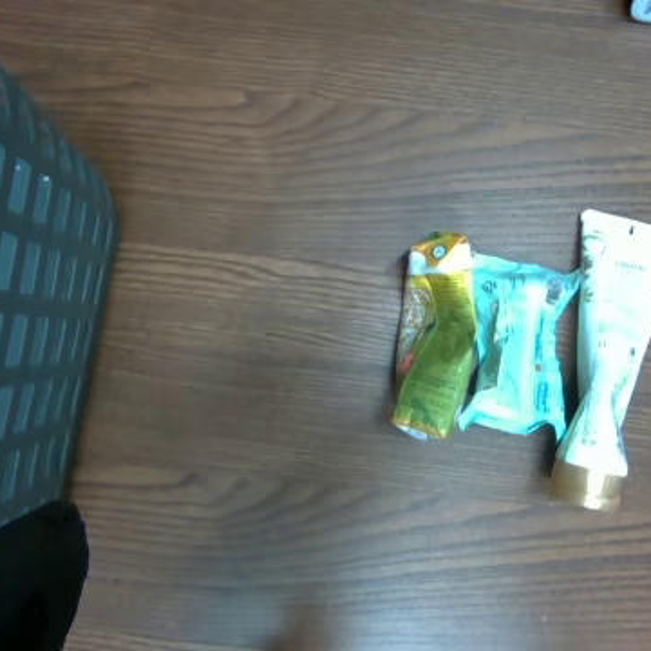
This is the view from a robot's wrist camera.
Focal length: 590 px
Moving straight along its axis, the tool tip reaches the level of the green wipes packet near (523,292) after 30.2 centimetres.
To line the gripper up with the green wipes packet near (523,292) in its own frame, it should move 9.5 centimetres right and 8.3 centimetres down.
